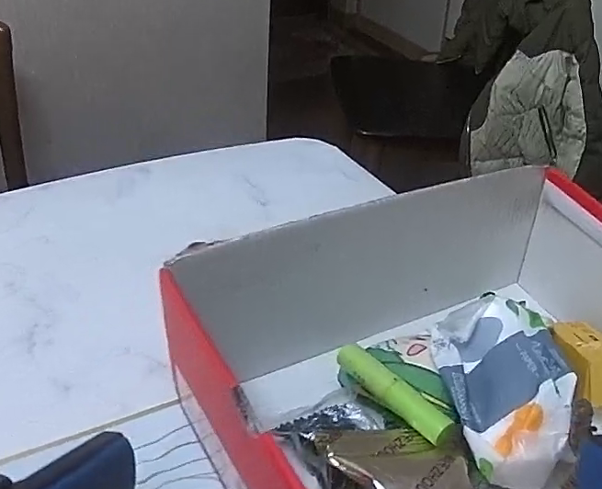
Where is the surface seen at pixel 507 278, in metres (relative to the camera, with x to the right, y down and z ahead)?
(0.158, 0.025, 0.508)

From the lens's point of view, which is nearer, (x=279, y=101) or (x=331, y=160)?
(x=331, y=160)

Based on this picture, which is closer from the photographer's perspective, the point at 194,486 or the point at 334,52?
the point at 194,486

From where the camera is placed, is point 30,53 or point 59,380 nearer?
point 59,380

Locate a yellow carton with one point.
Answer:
[596, 365]

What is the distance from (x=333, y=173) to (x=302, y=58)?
234.8cm

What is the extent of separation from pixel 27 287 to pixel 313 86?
2.27 metres

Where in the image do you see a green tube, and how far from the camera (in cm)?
(394, 393), 37.3 cm

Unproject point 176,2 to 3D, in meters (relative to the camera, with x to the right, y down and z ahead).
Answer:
(-0.248, -0.471, 1.265)

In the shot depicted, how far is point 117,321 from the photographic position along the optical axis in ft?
1.55

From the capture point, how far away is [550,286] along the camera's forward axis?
0.49 m

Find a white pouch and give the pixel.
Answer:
(503,387)

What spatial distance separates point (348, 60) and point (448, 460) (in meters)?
1.50

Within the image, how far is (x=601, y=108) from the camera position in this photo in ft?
4.23

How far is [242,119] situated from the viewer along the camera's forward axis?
4.906 feet

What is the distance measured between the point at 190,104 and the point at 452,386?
1.15 metres

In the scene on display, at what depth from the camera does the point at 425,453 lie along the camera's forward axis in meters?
0.34

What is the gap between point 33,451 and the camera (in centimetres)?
37.9

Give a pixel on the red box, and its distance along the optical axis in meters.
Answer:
[273, 480], 0.268 meters

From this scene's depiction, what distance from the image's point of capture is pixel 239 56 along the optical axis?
140.6 centimetres

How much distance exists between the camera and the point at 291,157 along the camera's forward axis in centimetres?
66.2
